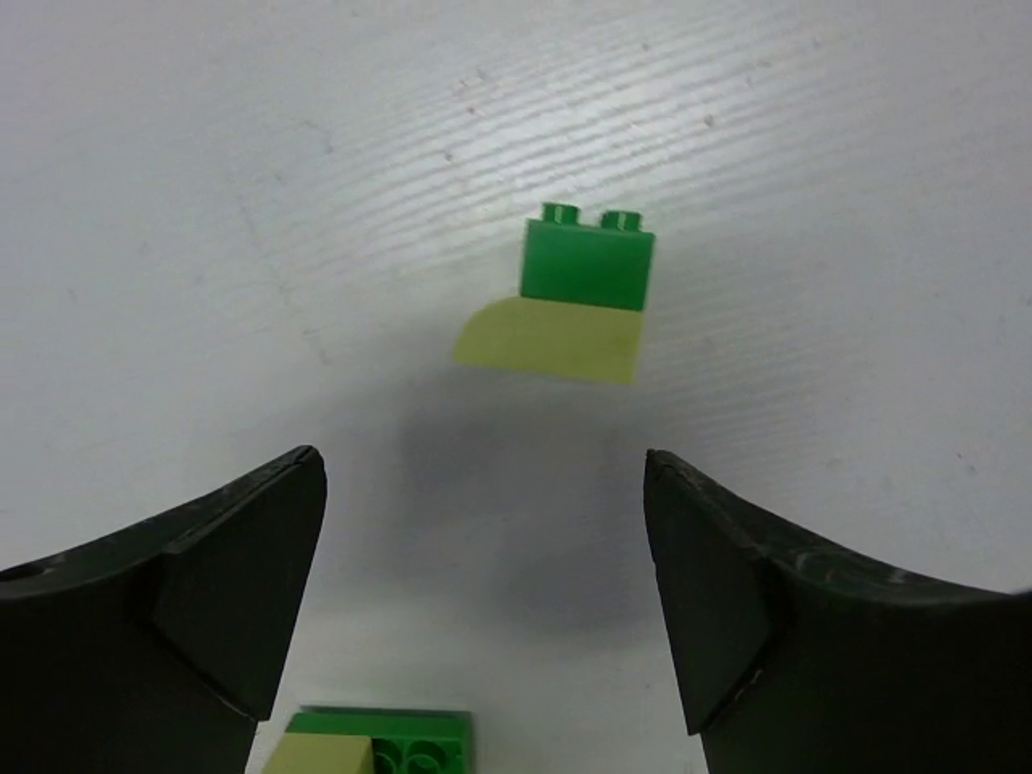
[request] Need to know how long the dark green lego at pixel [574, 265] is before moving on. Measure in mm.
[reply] 31 mm
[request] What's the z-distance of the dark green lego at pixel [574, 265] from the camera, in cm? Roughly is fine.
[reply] 16 cm
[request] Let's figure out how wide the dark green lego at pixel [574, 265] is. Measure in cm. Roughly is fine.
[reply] 2 cm
